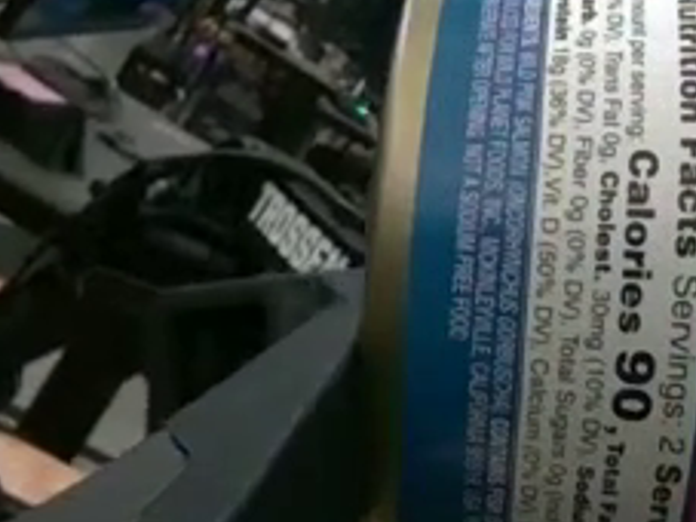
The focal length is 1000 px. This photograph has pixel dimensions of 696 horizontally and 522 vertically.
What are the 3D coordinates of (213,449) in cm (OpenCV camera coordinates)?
(-0.9, 1.3, 7.4)

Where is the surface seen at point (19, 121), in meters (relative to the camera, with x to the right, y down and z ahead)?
(-0.381, -0.166, 1.212)

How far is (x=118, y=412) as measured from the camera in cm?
124.9

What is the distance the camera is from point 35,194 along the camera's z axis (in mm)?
1168

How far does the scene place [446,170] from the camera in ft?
0.307

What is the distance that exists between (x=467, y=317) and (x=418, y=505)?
0.020 meters

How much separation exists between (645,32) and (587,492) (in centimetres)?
4.5

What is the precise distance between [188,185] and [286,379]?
17.72 inches

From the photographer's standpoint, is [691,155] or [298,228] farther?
[298,228]

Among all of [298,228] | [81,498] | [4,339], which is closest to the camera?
[81,498]

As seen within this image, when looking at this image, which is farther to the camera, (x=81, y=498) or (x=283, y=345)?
(x=283, y=345)

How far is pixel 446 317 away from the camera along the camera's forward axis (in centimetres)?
9.4

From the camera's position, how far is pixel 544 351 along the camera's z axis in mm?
92

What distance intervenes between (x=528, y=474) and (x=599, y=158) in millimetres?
31

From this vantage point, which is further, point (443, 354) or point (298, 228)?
point (298, 228)

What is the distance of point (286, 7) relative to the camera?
16.028 ft

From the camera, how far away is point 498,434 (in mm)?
95

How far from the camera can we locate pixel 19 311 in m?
0.702

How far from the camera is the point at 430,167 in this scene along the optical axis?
94mm

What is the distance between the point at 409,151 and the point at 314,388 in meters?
0.025

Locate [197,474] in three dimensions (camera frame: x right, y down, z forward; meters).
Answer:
(-0.010, 0.014, 0.070)

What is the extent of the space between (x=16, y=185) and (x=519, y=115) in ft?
3.753

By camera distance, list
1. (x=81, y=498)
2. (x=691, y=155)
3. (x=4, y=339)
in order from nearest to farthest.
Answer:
1. (x=81, y=498)
2. (x=691, y=155)
3. (x=4, y=339)
